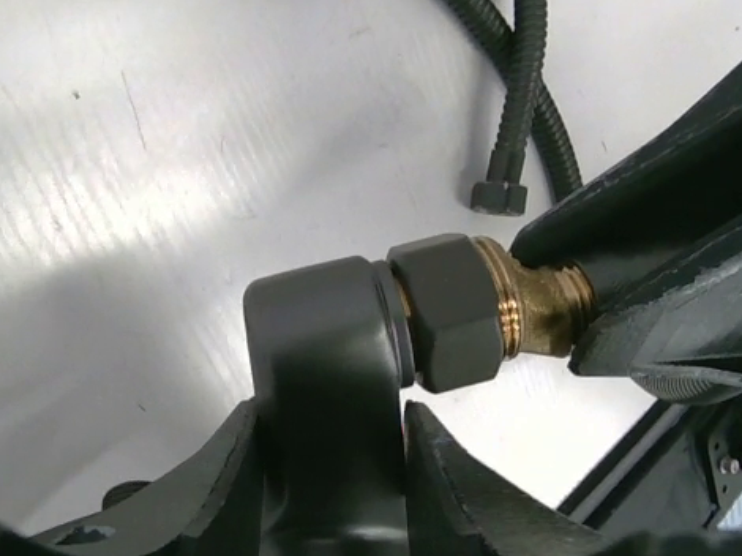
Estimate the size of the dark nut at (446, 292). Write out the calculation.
True size ≈ 2.9 cm
Opposite edges: (432, 238), (470, 382)
Size in pixels = √((470 − 432)² + (382 − 238)²) = 149 px
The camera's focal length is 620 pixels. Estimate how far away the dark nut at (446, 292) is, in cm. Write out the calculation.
Depth = focal length × true size ÷ size in pixels = 620 × 2.9 ÷ 149 = 12.1 cm
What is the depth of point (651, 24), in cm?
34.2
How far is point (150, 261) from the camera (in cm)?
20.8
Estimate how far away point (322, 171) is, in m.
0.24
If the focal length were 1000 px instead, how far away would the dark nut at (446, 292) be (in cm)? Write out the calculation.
Depth = focal length × true size ÷ size in pixels = 1000 × 2.9 ÷ 149 = 19.5 cm
